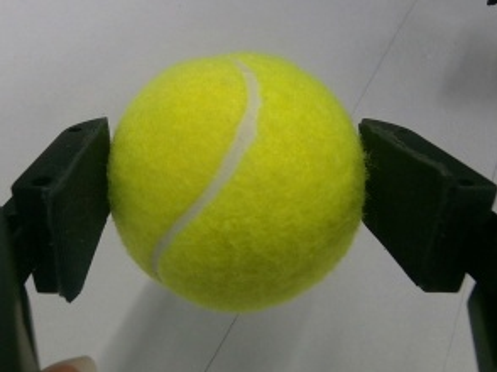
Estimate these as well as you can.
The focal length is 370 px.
* **viewer distance to the yellow-green tennis ball (inches):** 2.7
* **grip width for the yellow-green tennis ball (inches):** 2.3
